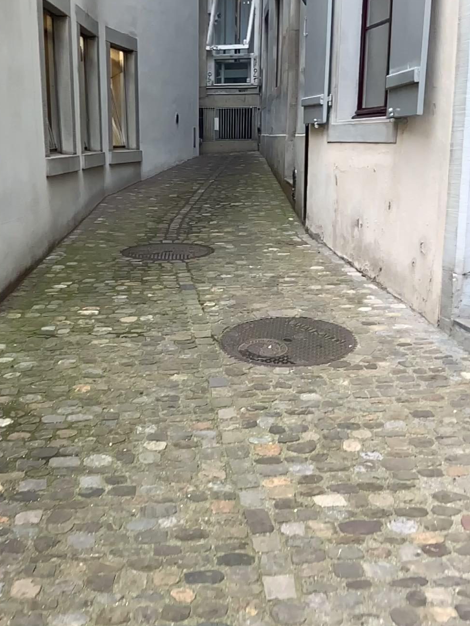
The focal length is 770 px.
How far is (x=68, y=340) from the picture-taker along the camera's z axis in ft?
13.5

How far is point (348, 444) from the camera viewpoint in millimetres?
2970

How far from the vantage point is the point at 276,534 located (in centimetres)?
242

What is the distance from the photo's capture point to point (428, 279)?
4.26m

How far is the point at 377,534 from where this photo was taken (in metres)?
2.40

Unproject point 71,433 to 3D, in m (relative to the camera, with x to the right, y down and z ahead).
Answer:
(-0.67, 0.49, 3.10)

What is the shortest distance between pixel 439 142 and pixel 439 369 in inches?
50.2

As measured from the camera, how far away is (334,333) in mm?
4107

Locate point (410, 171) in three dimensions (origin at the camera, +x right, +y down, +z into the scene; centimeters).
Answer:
(101, -82, 451)

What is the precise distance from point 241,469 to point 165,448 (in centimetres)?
34

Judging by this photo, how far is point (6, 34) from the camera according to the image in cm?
478

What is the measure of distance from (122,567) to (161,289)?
2.81 meters

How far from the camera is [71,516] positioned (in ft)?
8.28

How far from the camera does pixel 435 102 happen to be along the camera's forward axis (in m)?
4.18

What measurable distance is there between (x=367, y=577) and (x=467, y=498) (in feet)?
1.88

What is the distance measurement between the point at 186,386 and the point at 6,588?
1495mm

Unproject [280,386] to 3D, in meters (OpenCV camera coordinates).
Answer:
(0.21, 0.34, 3.50)
